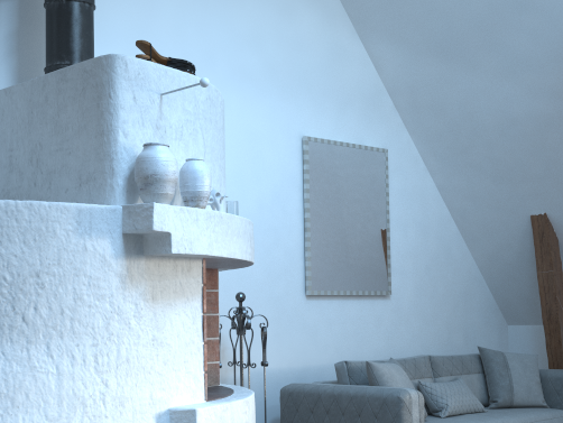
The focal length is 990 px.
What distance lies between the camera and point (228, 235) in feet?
16.3

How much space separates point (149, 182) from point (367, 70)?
154 inches

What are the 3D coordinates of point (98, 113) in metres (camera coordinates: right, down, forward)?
(-0.86, -0.45, 4.67)

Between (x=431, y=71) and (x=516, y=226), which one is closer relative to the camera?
(x=431, y=71)

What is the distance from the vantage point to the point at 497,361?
763cm

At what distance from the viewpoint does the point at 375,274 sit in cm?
788

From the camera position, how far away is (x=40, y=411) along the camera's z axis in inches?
163

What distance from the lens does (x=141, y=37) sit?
650 centimetres

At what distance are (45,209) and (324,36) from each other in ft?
12.9

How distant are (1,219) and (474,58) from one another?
441 cm

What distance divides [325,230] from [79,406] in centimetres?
356

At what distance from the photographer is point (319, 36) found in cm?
771

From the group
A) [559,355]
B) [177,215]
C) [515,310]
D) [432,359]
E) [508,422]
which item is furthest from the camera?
[515,310]

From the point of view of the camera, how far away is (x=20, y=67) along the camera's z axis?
19.2 ft

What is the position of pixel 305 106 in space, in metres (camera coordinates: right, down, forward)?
(0.18, -0.79, 7.53)

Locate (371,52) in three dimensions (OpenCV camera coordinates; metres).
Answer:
(0.73, -1.28, 8.07)

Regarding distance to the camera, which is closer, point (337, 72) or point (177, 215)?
point (177, 215)

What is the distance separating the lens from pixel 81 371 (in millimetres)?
4302

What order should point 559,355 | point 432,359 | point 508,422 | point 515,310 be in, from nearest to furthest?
point 508,422, point 432,359, point 559,355, point 515,310

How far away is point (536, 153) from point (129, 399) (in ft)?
14.7

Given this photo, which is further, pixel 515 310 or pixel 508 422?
pixel 515 310

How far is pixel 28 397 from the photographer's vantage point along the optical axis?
412cm

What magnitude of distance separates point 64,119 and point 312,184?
2916 millimetres
